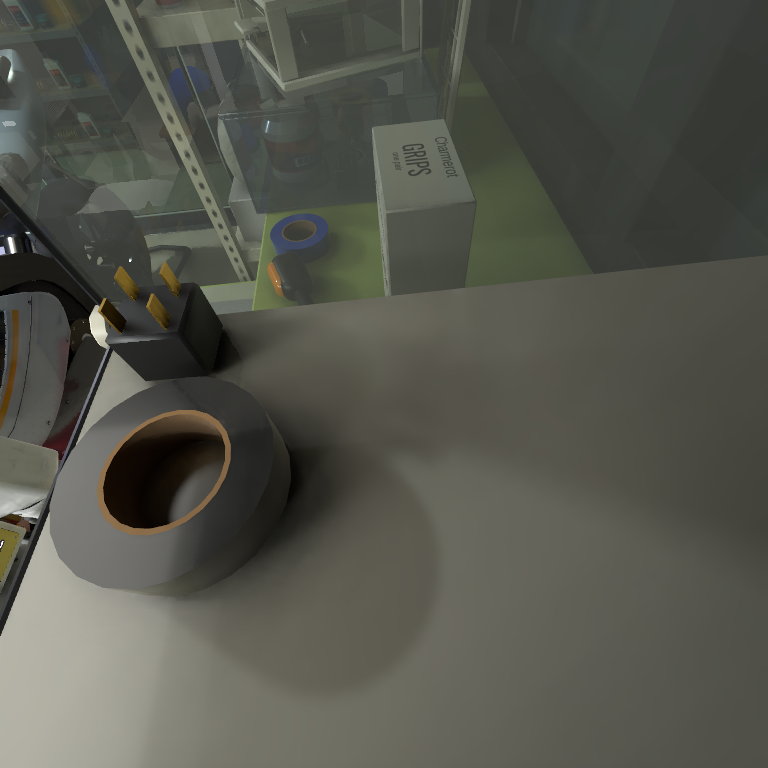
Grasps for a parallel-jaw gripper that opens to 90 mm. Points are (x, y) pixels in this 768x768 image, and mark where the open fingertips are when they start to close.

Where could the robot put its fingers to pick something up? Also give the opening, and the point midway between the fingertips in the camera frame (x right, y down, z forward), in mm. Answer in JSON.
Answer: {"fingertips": [[72, 618], [274, 386]], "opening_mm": 86, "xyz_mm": [-63, 32, 125]}

